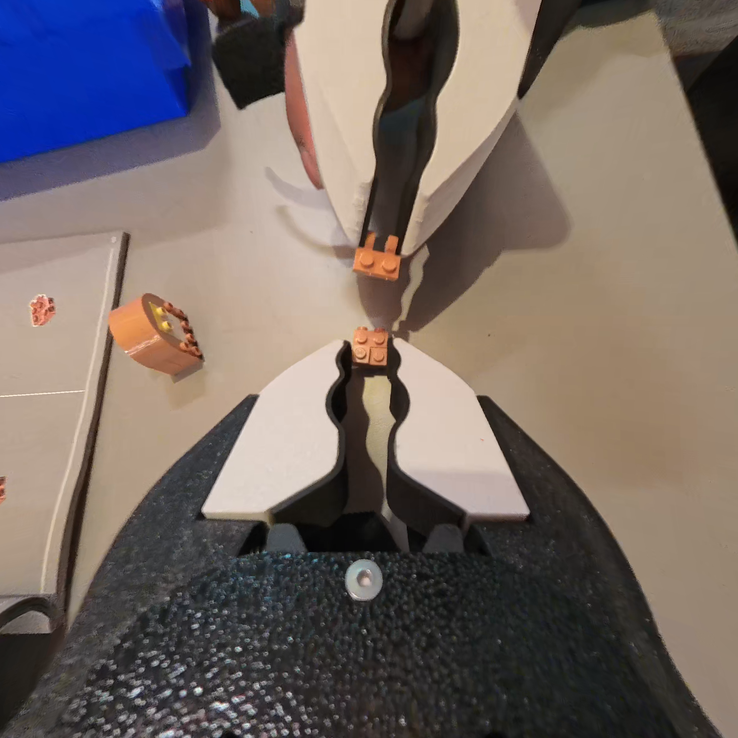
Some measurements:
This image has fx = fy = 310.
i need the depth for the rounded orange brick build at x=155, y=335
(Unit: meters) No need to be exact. 0.13 meters
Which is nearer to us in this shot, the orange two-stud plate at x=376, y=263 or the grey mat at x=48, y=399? The orange two-stud plate
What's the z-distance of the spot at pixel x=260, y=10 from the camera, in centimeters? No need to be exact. 20 centimeters
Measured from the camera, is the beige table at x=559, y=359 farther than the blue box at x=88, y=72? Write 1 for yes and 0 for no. 0
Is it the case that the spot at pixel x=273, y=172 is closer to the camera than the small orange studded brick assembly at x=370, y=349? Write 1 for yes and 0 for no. 0
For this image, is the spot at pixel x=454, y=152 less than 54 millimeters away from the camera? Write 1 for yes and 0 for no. 0
